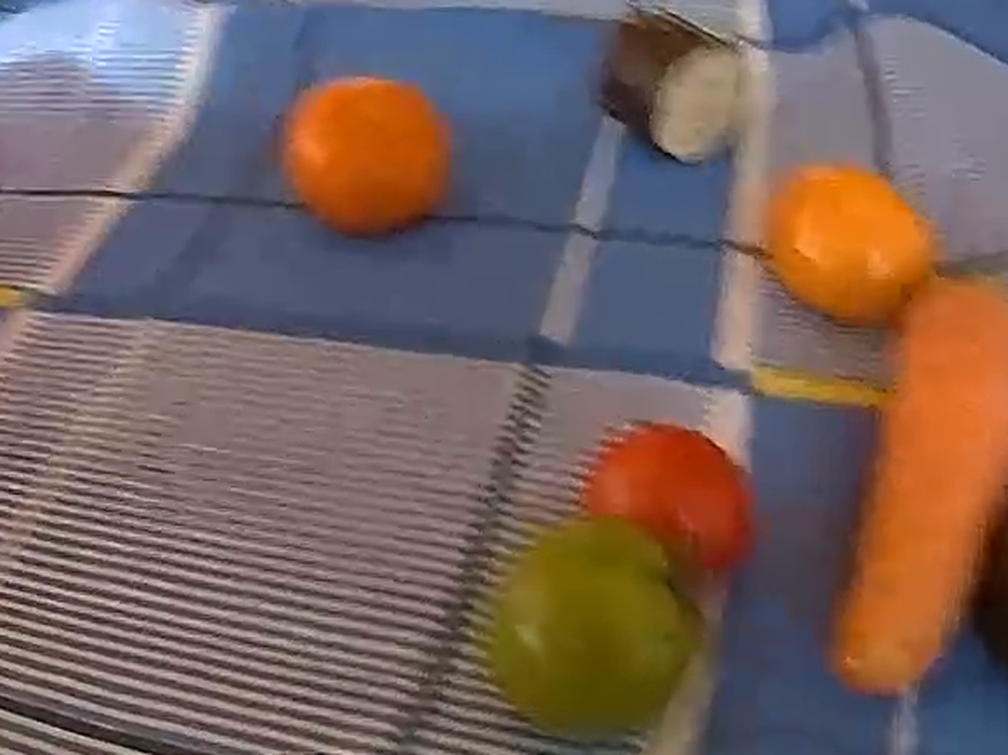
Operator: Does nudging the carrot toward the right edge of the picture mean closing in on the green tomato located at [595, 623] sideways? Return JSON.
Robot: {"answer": "no"}
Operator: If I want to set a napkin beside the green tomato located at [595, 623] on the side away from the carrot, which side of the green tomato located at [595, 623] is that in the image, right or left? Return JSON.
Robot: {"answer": "left"}
